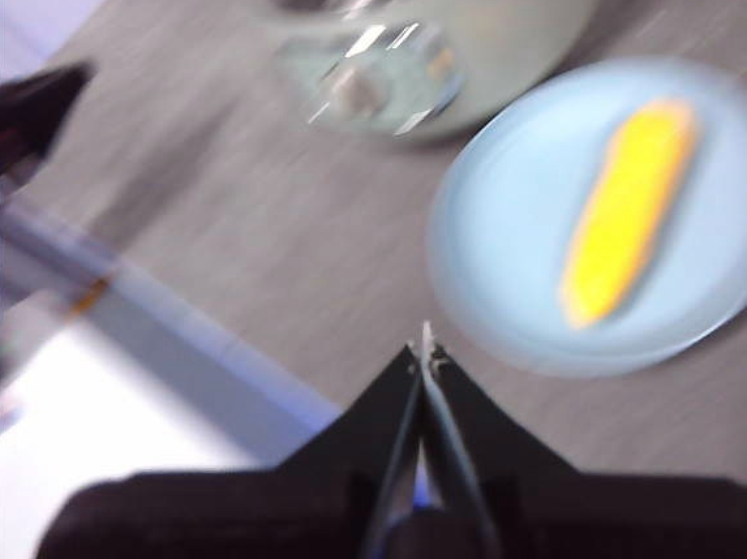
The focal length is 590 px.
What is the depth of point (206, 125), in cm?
56.0
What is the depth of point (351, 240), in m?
0.431
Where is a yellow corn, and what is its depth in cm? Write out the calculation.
Position in the image: (649, 151)
Edges: (589, 199), (658, 225)
Span in pixels = √((658 - 589)² + (225 - 199)²) = 74 px
True span ≈ 4.1 cm
Depth = focal length · true span / span in pixels = 590 · 4.1 / 74 = 32.7 cm
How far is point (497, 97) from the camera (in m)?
0.397
